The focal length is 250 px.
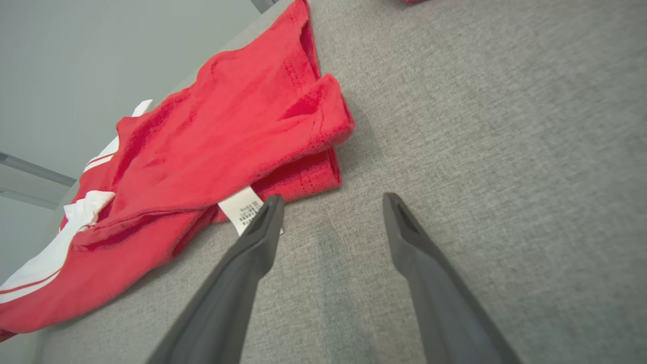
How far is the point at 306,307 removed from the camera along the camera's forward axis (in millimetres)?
112

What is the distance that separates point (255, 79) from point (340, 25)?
7.6 centimetres

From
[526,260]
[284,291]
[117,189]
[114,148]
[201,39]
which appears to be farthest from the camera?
[201,39]

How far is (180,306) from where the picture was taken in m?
0.15

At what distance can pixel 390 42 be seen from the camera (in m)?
0.14

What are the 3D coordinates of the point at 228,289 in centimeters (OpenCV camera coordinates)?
(-2.6, 2.9, 6.6)

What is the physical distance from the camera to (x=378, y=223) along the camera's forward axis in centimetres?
10.8

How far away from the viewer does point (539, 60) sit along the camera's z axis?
9.9 cm

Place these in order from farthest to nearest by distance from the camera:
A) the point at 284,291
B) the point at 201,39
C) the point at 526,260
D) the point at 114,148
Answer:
the point at 201,39, the point at 114,148, the point at 284,291, the point at 526,260

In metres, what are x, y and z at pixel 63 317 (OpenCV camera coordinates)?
(-0.221, 0.116, 0.196)

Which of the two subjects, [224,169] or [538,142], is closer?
[538,142]

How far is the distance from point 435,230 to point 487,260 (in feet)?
0.06

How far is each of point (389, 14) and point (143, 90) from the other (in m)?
0.74

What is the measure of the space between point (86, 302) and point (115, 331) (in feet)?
0.12

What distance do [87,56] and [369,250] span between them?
811mm

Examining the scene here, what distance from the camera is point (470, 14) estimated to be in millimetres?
123

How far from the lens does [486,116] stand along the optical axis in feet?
0.33

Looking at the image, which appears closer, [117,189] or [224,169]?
[224,169]

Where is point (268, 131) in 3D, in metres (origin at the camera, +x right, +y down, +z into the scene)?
(-0.030, -0.026, 0.134)

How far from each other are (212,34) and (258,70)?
0.50 metres

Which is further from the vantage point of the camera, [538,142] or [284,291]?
[284,291]

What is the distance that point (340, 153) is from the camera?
13.0cm

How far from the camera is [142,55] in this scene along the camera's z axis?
1.918 feet
